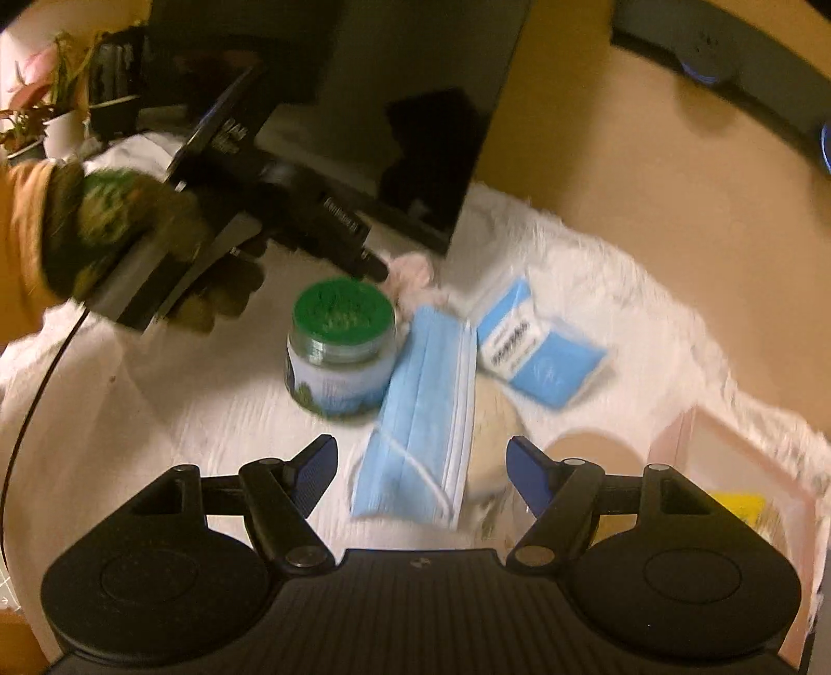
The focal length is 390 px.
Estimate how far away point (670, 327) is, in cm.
33.3
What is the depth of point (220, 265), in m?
0.225
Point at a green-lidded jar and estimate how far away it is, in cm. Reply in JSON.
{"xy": [342, 338], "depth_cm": 23.6}
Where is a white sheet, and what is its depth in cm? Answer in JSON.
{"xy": [131, 406], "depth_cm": 24.5}
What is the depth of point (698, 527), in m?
0.055
